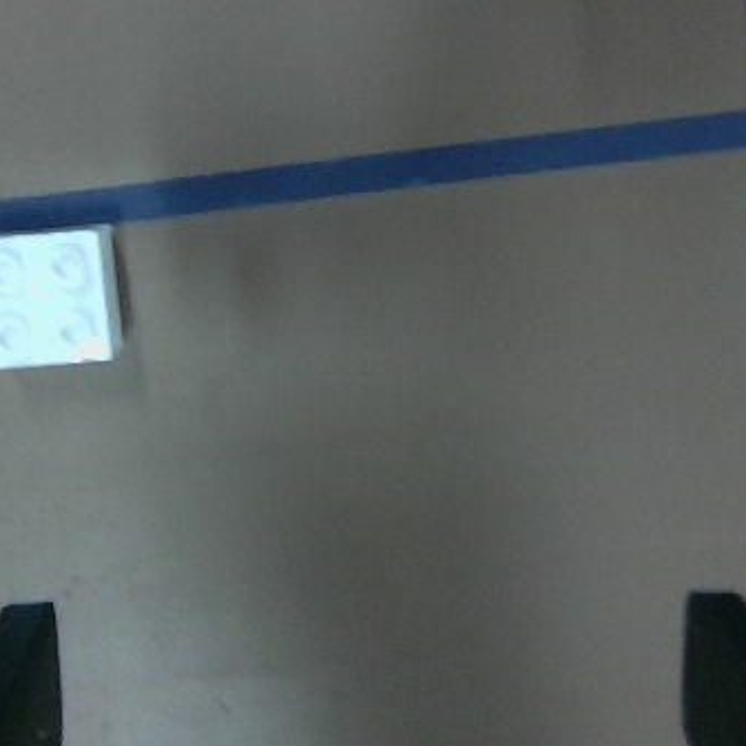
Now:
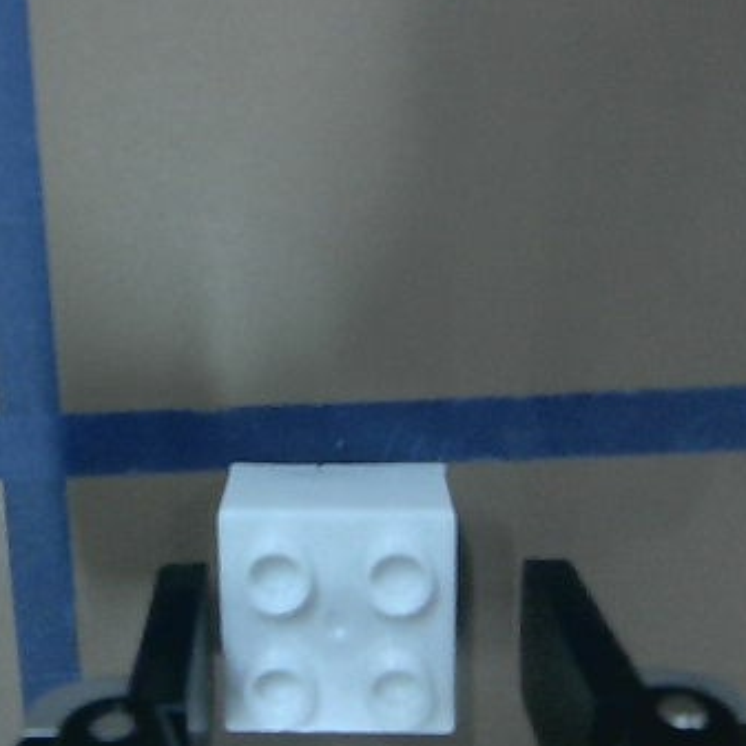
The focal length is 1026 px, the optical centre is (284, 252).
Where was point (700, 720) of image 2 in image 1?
on the gripper
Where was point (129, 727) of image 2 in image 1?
on the gripper
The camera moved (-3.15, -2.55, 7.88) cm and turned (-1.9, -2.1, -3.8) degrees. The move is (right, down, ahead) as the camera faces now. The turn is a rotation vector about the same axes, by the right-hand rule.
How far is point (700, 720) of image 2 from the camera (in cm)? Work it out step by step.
In image 1: it moves with the camera, so can't triangulate
Depth ≈ 10.9 cm
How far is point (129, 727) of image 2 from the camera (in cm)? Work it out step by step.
In image 1: it moves with the camera, so can't triangulate
Depth ≈ 11.0 cm
